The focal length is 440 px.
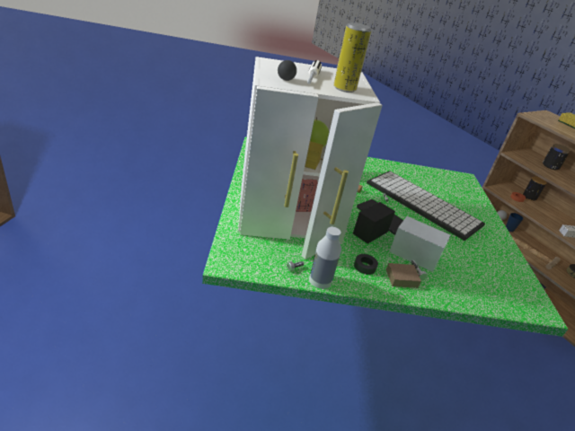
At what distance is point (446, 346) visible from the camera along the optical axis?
195.2 cm

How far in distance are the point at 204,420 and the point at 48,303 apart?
83.5cm

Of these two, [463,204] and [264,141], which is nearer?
[264,141]

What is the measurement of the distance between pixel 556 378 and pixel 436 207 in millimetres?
1161

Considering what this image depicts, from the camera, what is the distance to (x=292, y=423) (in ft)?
5.080

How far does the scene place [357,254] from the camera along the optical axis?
3.689 feet

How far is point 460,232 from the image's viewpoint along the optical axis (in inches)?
49.60

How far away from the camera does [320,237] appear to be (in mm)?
1063

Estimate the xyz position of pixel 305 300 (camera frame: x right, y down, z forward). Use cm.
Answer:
(8.2, 39.7, 204.7)

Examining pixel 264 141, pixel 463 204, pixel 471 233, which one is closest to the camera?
pixel 264 141

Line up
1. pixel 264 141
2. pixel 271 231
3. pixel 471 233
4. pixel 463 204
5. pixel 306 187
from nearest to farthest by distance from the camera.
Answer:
pixel 264 141, pixel 271 231, pixel 306 187, pixel 471 233, pixel 463 204

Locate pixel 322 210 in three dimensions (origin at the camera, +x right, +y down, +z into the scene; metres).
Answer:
(0.079, -0.011, 1.004)

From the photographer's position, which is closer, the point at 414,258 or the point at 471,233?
the point at 414,258

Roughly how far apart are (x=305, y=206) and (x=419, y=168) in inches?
23.12

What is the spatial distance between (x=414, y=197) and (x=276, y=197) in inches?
21.23

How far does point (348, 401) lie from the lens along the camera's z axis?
165.2 cm

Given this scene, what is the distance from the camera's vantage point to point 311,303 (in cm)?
203.9

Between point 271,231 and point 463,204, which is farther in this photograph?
point 463,204

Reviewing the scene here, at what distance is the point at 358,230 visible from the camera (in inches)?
46.21

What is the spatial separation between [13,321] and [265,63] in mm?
1447

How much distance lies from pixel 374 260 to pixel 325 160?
0.311m

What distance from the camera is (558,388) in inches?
73.11

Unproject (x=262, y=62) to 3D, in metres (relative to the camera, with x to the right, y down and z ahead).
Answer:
(-0.059, -0.366, 1.044)
